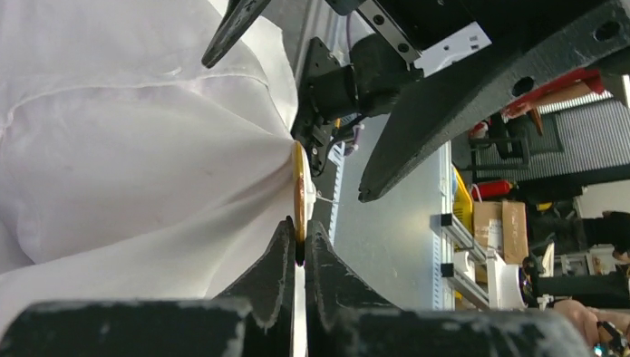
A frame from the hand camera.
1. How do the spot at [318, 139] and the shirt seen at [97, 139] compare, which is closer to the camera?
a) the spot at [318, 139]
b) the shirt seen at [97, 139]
b)
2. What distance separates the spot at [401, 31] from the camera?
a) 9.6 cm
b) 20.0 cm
b)
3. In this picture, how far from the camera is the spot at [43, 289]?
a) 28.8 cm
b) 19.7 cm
b)
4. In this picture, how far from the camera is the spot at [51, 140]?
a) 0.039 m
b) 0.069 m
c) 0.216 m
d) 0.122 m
c)
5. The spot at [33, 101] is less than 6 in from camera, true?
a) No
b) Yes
a)
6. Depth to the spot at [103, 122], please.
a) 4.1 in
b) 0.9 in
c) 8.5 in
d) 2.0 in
c)
